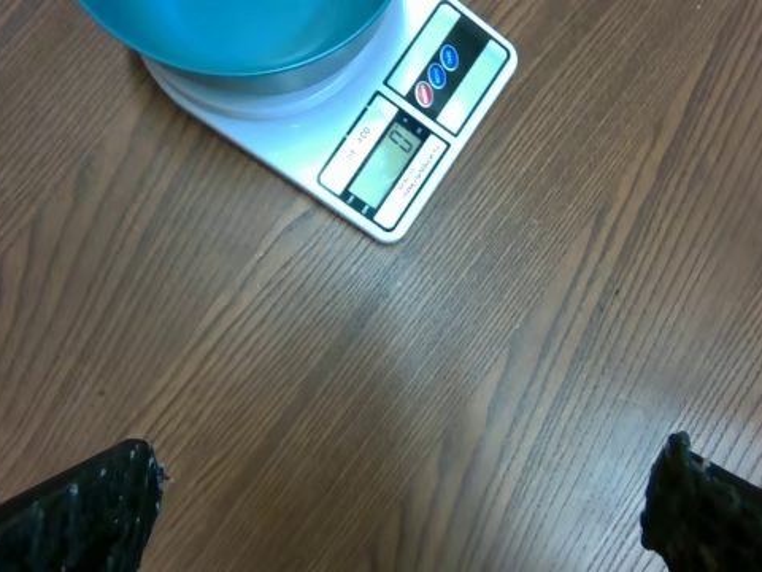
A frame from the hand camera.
need to line up on the scale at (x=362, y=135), how much each way
A rough figure will do.
3 centimetres to the left, 2 centimetres up
What advance is still needed to bring the fingertips level with the scale? A rough figure will do.
25 centimetres
